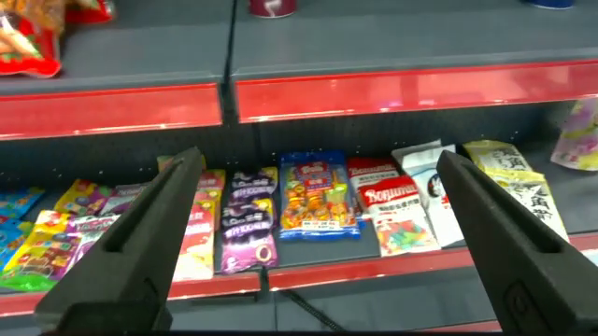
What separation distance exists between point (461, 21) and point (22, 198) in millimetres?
908

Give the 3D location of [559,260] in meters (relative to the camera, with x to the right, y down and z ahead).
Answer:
(0.063, 0.021, 0.074)

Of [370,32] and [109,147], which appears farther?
[109,147]

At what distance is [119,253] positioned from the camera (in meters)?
0.08

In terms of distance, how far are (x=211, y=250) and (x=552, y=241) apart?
0.59 m

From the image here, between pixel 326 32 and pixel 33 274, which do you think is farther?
pixel 33 274

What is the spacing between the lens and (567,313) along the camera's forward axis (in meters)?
0.06

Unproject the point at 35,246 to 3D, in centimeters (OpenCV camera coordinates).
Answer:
(-50.2, 13.7, 58.7)

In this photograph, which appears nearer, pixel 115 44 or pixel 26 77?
pixel 26 77

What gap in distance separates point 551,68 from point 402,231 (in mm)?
390

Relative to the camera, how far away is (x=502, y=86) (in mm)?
315

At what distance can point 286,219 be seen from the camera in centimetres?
62.8

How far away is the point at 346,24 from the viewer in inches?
14.75

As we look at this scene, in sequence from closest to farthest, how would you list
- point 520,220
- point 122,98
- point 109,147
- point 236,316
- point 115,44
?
point 520,220, point 122,98, point 115,44, point 109,147, point 236,316

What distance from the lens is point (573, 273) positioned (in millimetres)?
71

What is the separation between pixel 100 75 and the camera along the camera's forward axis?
297mm

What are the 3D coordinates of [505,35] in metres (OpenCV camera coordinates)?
(0.239, -0.161, 0.349)

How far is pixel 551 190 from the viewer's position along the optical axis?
72.6 centimetres

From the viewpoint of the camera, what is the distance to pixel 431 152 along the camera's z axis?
71.1 cm

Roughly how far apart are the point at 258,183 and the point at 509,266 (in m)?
0.65

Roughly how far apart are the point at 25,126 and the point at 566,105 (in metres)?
1.03

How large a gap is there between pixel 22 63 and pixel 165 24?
16.0 centimetres

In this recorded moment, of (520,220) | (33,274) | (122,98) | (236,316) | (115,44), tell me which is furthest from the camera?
(236,316)
